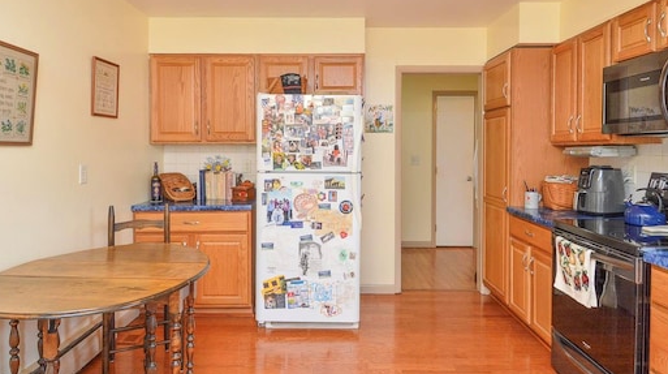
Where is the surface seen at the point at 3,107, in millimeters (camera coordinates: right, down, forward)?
(-1453, -348, 2270)

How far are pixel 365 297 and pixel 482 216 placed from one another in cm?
121

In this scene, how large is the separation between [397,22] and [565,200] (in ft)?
6.37

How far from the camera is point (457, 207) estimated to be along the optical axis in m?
6.67

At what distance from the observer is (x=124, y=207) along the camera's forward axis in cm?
359

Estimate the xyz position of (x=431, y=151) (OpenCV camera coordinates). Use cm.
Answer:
(124, -45, 659)

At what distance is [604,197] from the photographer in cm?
309

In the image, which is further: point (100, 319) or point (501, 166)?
point (501, 166)

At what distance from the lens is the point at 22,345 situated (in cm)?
243

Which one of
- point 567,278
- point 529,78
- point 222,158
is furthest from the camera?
point 222,158

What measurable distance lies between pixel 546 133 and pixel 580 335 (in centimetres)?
163

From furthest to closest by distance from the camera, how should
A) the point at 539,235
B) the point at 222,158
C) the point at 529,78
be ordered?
the point at 222,158, the point at 529,78, the point at 539,235

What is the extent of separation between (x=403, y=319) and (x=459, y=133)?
3418mm

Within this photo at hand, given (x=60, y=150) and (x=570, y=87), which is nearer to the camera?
(x=60, y=150)

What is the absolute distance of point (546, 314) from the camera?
10.1ft

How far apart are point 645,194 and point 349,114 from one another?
1844mm

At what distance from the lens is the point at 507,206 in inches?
147

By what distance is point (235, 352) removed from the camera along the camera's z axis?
10.5 feet

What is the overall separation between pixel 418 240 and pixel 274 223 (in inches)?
137

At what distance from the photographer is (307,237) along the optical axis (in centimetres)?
353

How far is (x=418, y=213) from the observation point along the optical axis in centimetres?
664

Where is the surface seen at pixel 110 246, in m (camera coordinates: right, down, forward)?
(-1.20, 0.32, 2.76)

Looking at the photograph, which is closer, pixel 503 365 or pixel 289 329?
pixel 503 365
